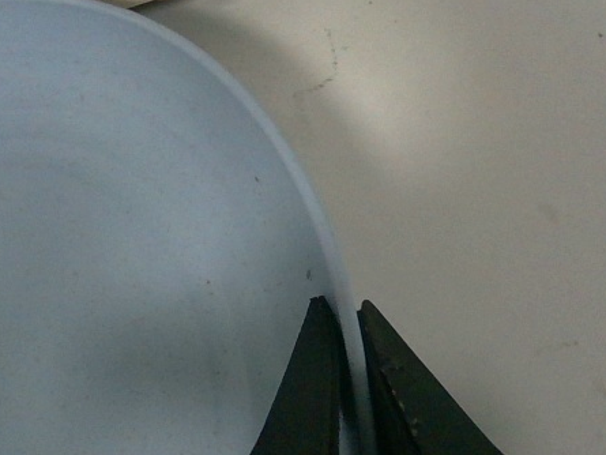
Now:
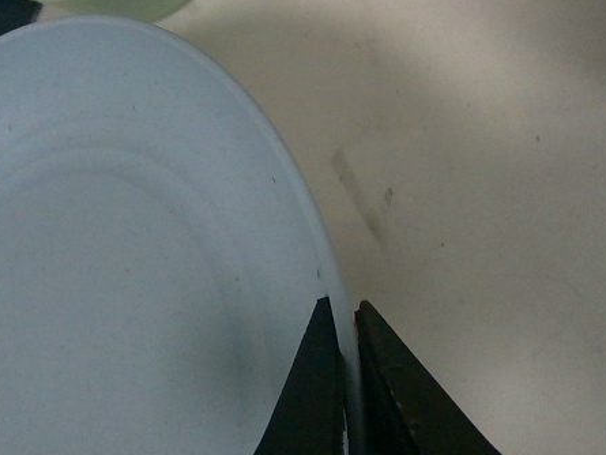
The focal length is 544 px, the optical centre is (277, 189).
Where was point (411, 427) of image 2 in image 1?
on the gripper
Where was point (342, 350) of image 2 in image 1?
on the gripper
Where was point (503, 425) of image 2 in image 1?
out of view
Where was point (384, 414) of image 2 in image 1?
on the gripper
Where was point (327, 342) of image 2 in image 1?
on the gripper
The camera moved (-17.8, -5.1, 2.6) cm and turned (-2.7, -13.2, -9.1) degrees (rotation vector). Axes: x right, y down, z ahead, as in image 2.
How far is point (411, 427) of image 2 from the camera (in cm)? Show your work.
Match in image 1: it moves with the camera, so can't triangulate
Estimated depth ≈ 6.7 cm
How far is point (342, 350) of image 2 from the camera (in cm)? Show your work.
Match in image 1: it moves with the camera, so can't triangulate
Estimated depth ≈ 8.4 cm
